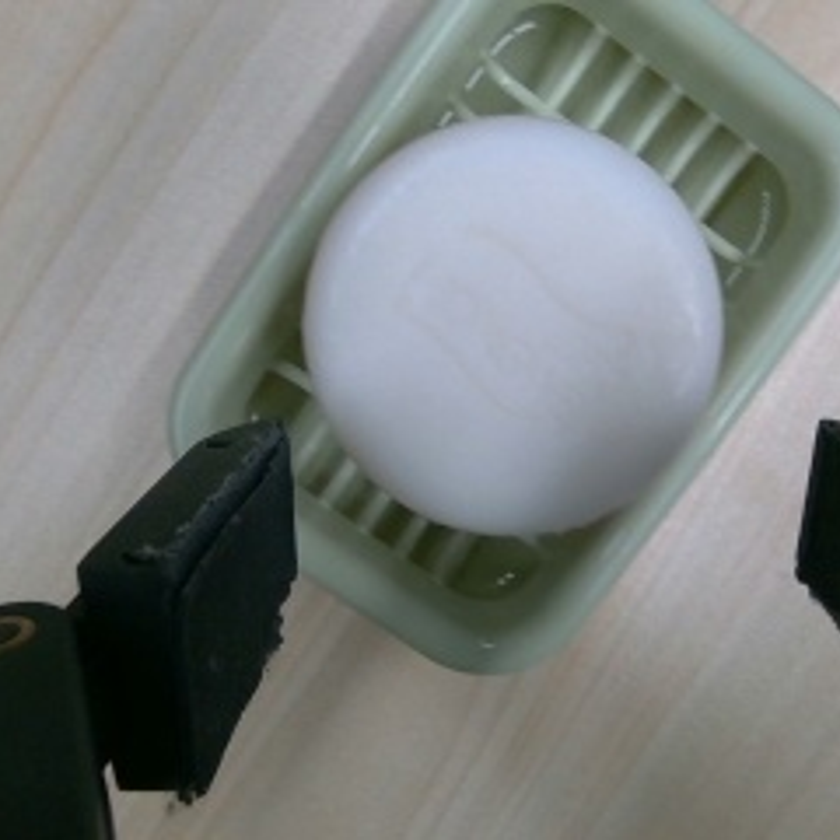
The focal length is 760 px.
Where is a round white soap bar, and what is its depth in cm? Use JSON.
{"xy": [512, 323], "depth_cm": 11.4}
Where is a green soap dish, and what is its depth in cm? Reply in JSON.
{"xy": [810, 166], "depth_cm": 13.4}
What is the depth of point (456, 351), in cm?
11.5
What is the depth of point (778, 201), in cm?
14.1
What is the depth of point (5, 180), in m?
0.16
